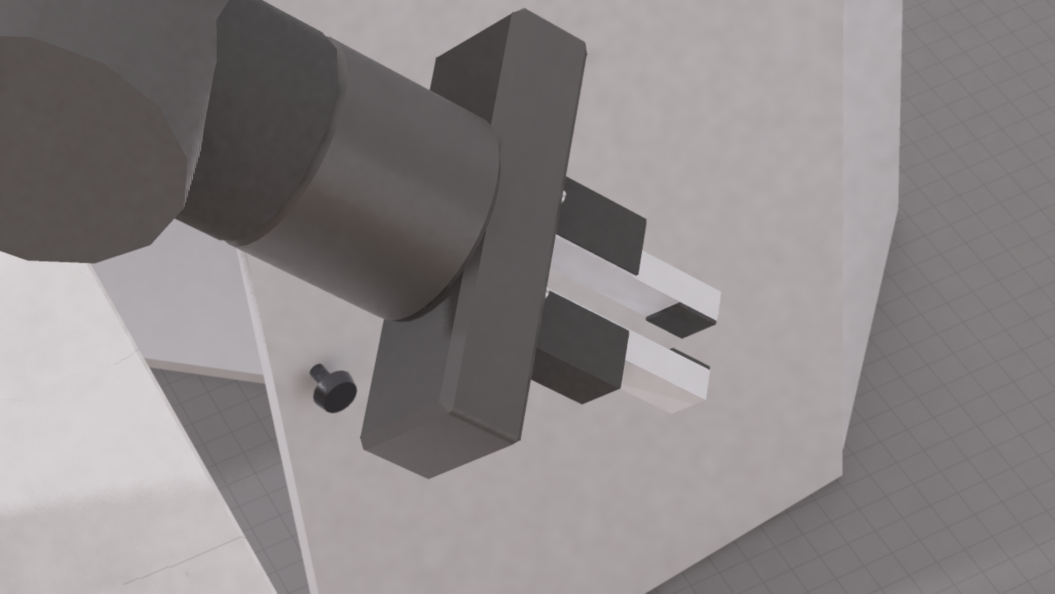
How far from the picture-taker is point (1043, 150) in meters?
2.48

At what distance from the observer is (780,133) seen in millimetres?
1957

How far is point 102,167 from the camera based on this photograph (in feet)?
2.72

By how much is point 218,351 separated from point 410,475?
1.559 feet

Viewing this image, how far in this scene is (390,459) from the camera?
0.91 metres

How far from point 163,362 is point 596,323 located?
4.853ft

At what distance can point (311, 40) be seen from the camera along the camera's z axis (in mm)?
876

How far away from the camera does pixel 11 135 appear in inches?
32.42

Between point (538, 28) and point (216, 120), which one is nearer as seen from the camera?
point (216, 120)

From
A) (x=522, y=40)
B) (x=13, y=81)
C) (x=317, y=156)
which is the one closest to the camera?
(x=13, y=81)

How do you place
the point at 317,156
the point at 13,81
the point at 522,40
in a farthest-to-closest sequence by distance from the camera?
the point at 522,40
the point at 317,156
the point at 13,81

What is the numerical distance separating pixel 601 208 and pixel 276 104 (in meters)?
0.14

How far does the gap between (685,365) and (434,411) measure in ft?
0.36

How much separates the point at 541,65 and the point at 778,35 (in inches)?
38.28

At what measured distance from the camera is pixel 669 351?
957 mm

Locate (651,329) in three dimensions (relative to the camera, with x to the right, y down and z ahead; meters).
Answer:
(0.083, 0.022, 2.006)

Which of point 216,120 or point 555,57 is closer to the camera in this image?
point 216,120

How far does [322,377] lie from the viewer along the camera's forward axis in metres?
1.82

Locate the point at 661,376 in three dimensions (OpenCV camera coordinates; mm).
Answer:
(43, 25, 952)

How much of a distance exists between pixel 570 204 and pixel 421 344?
0.08 m

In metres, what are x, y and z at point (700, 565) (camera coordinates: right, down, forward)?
(0.129, 0.199, 2.219)

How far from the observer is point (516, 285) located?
0.91 meters
